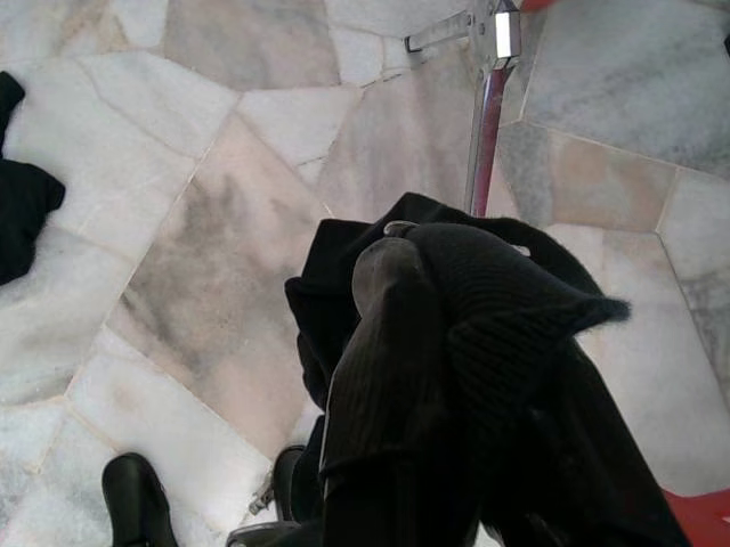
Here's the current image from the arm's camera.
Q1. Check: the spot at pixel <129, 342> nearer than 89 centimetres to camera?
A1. yes

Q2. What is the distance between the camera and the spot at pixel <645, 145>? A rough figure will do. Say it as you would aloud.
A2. seventy-four centimetres

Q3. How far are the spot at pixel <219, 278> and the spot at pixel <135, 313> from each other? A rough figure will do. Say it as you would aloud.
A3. thirteen centimetres

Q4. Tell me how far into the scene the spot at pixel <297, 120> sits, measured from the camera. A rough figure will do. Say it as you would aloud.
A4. seventy-three centimetres

